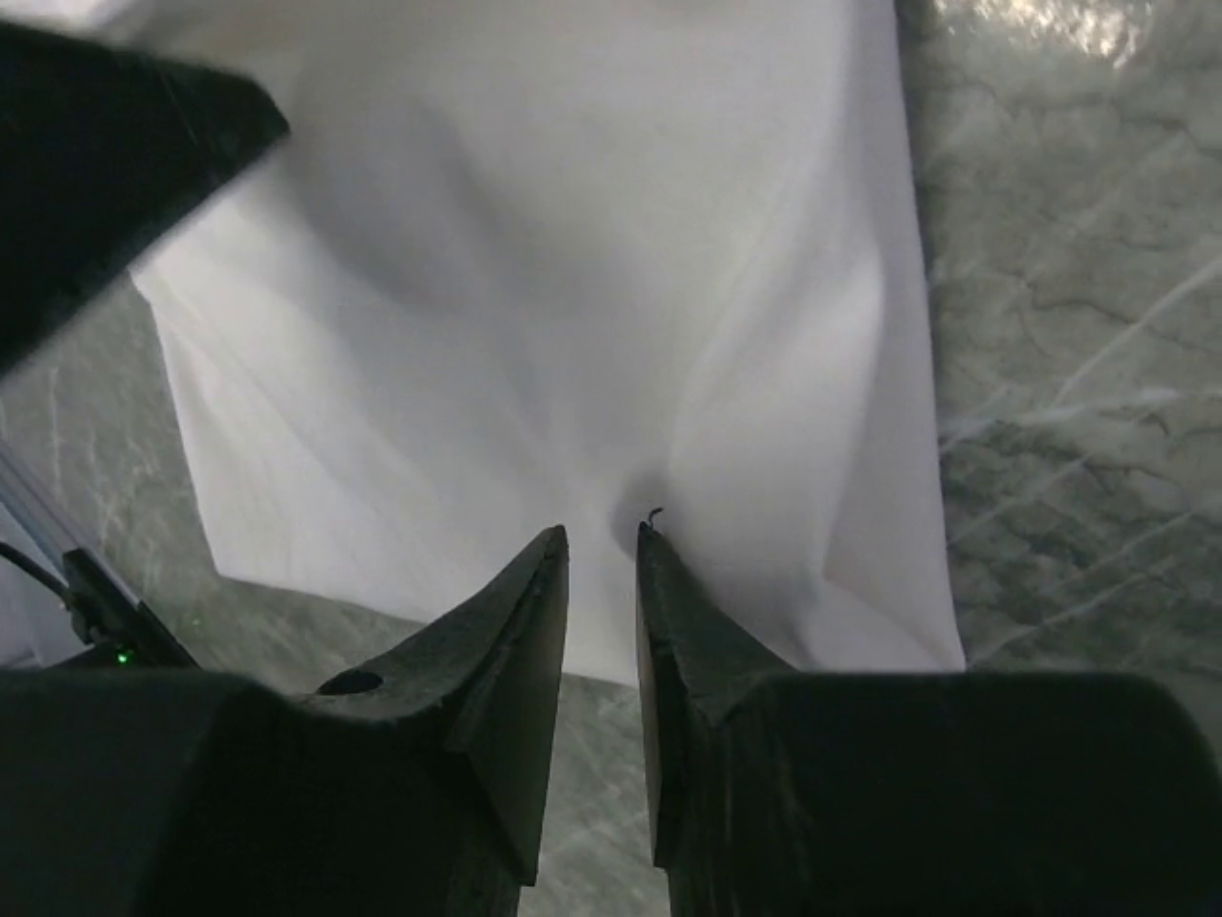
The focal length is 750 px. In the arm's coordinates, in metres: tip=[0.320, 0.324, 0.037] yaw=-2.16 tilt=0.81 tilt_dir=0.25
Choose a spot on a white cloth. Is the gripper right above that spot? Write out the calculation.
White cloth: pixel (569, 262)
Where the gripper would land: (660, 512)
Gap right in the picture ≈ -0.021 m
Gap up in the picture ≈ 0.052 m
Picture right, in the arm's axes = (cos(yaw), sin(yaw)) = (cos(-2.16), sin(-2.16)) = (-0.556, -0.831)
Picture up, in the arm's axes = (-sin(yaw), cos(yaw)) = (0.831, -0.556)
Move = gap right · picture right + gap up · picture up = -0.021 · (-0.556, -0.831) + 0.052 · (0.831, -0.556) = (0.055, -0.011) m
Goal = tip + move = (0.320, 0.324) + (0.055, -0.011) = (0.375, 0.313) m
Distance to move = √(0.055² + (-0.011)²) = 0.056 m
Lined up (within 0.02 m)? 0.056 ≥ 0.02, so no
